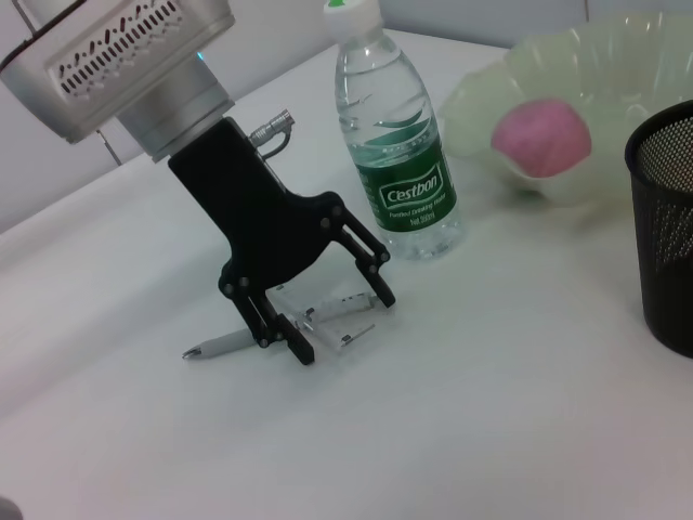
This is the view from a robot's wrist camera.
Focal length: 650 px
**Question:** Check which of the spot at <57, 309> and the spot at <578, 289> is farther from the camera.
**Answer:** spot at <57, 309>

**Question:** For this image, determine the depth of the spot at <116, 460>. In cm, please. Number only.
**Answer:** 40.9

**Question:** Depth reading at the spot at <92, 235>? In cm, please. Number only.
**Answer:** 67.1

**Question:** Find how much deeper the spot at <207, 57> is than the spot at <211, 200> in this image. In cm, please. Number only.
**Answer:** 45.4

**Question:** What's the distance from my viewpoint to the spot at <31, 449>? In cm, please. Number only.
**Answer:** 44.4

